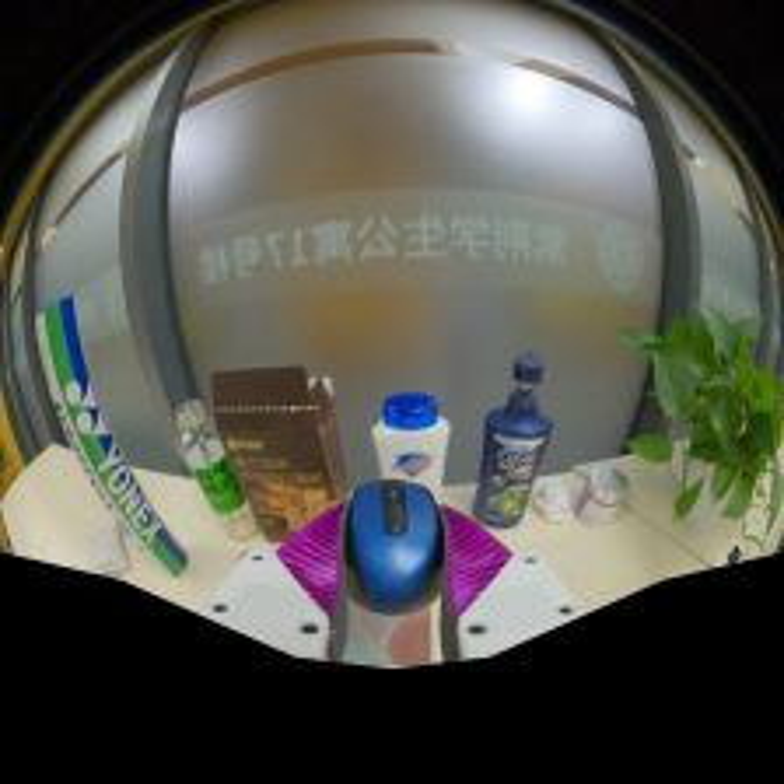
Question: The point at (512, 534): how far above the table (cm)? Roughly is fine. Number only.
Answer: 0

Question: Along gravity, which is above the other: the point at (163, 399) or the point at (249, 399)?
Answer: point at (249, 399)

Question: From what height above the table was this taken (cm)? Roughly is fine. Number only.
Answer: 35

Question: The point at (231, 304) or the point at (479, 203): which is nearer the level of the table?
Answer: point at (231, 304)

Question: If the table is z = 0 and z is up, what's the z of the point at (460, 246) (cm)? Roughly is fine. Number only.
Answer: 35

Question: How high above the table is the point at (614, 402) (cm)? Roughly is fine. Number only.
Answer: 8

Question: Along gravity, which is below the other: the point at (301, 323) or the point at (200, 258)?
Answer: point at (301, 323)

